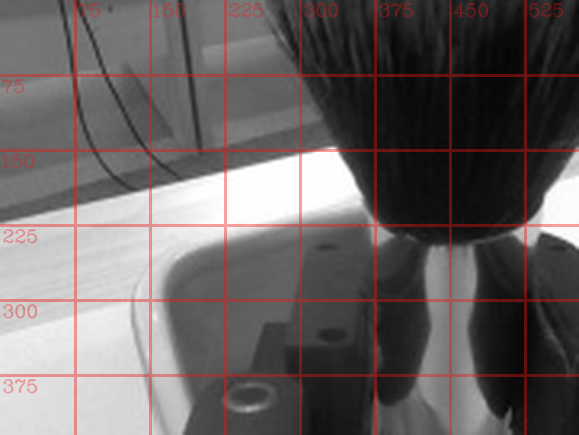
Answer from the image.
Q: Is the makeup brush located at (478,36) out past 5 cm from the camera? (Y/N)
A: Y.
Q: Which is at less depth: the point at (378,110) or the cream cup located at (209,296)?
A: The point at (378,110).
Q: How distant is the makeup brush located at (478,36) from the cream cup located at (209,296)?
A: Approx. 9.4 cm.
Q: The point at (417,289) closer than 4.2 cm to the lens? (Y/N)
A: N.
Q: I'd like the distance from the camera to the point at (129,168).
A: Approx. 148.2 cm.
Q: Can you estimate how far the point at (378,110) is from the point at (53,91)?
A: Approx. 138.9 cm.
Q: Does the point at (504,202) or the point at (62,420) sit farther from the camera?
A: The point at (62,420).
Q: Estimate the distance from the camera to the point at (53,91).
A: Approx. 136.8 cm.
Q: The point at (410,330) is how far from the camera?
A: Approx. 8.5 cm.
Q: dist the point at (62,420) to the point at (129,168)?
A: Approx. 127.9 cm.
